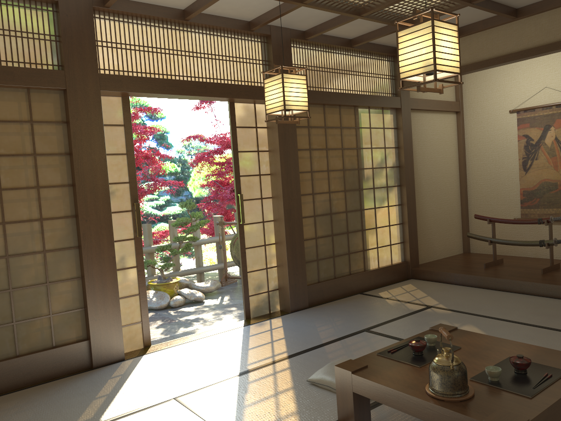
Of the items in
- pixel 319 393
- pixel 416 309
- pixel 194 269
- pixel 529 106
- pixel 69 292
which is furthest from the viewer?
pixel 194 269

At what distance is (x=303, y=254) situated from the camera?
525cm

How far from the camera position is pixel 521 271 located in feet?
18.8

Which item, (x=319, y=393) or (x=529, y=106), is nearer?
(x=319, y=393)

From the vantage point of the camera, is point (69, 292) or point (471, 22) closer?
point (69, 292)

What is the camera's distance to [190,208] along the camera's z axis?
6522mm

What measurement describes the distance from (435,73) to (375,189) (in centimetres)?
381

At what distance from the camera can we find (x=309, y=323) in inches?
185

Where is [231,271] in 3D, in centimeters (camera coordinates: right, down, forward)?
(-92, 113, 909)

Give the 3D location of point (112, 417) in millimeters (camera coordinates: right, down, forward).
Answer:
(-1042, 1284, 3015)

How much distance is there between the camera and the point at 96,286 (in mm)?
3911

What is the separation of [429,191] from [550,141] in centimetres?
162

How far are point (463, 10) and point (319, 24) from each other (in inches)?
57.7

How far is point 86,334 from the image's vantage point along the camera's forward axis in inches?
156

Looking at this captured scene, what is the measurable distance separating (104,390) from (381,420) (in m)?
1.94

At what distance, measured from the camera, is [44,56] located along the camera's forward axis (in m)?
3.76

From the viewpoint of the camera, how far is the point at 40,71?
3662 millimetres

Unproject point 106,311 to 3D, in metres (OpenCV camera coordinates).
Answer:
(-1.42, 0.82, 3.96)

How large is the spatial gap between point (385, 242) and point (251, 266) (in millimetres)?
2024

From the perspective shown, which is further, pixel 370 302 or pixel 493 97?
pixel 493 97

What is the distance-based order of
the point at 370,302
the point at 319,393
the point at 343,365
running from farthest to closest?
1. the point at 370,302
2. the point at 319,393
3. the point at 343,365

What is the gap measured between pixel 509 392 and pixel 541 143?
16.3ft

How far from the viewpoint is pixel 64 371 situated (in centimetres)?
381
